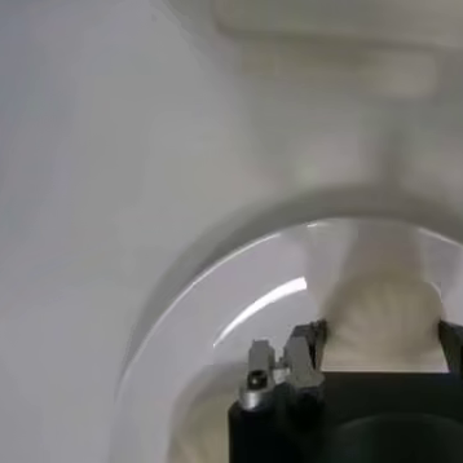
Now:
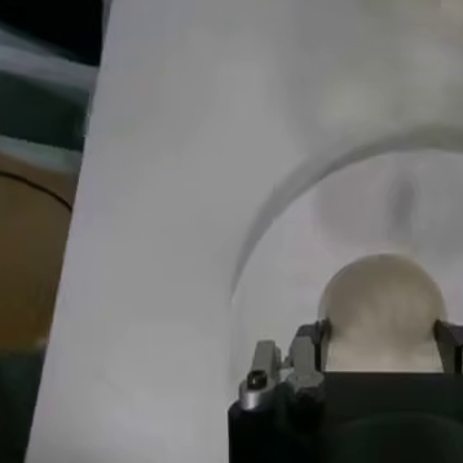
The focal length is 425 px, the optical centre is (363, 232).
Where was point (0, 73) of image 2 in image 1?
out of view
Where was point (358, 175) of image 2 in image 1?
[235, 270]
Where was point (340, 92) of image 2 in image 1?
[206, 178]
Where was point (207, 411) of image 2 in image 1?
out of view
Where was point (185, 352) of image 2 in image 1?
out of view
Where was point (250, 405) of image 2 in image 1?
on the gripper
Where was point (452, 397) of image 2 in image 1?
on the gripper
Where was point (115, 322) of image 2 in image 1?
out of view
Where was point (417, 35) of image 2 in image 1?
[281, 102]
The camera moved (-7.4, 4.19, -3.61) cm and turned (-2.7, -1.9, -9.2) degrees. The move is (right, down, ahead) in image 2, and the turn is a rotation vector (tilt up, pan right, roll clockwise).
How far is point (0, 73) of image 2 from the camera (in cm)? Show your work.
Match in image 1: out of view, so can't triangulate
Estimated depth: about 78.1 cm
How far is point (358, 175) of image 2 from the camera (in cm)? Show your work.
Match in image 1: (235, 270)
Lens distortion: small
Without the rotation = (235, 270) rotated by (2.7, 1.9, 9.2) degrees = (248, 230)
Parallax in x = 248 - 358 = -110 px
Pixels from centre = 248 - 363 = -115 px
Depth = (focal length * move right - pixels from centre * move ahead) / parallax = (425 * (-7.4) - (-115) * (-3.61)) / (-110) = (-3145 - 415.15) / (-110) = -3560.15 / (-110) = 32.4 cm
